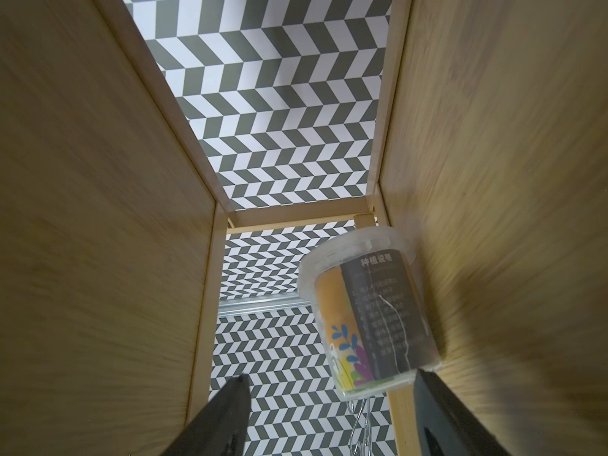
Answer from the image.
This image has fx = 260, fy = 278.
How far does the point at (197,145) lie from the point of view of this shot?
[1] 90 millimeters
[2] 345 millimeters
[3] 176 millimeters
[3] 176 millimeters

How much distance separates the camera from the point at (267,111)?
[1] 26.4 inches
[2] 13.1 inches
[2] 13.1 inches

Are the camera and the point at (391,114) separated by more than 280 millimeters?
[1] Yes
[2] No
[2] No

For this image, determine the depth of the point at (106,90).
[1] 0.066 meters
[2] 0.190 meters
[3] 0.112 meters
[3] 0.112 meters

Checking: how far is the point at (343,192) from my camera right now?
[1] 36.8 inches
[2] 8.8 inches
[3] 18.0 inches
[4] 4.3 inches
[3] 18.0 inches

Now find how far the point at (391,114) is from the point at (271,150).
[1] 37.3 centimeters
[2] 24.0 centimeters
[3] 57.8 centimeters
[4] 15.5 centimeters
[2] 24.0 centimeters

